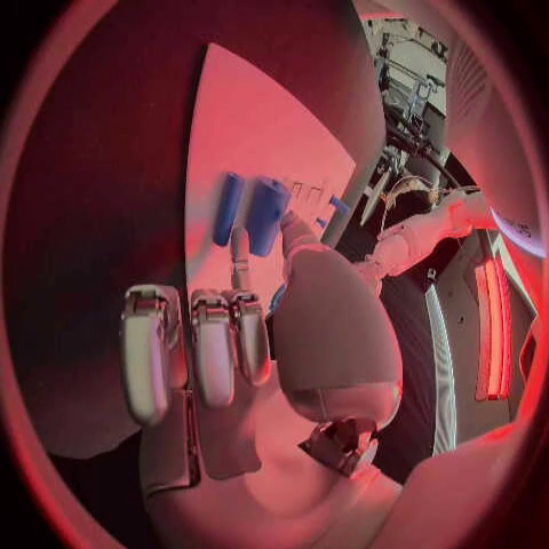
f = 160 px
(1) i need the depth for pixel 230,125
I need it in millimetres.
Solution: 86 mm or so.
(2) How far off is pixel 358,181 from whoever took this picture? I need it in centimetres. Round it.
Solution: 42 cm, roughly.
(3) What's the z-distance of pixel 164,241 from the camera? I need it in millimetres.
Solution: Roughly 101 mm from the viewpoint.
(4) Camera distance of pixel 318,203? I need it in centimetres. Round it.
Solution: I'd say 26 cm.
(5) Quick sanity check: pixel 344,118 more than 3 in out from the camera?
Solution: yes
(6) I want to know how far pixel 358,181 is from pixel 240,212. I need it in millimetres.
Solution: It comes to 463 mm.
